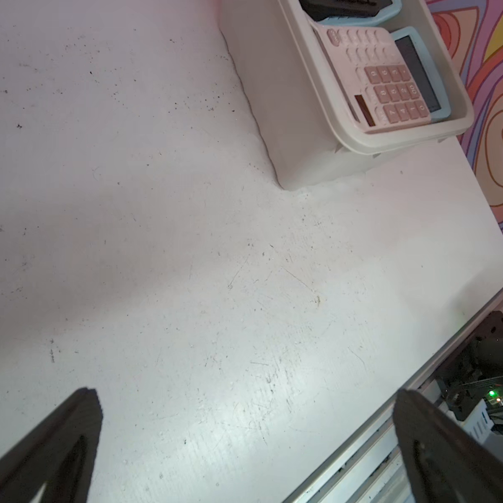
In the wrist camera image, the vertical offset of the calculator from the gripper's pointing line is 11 centimetres up.
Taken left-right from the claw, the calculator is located 13 centimetres to the right.
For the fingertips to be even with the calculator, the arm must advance 28 centimetres.
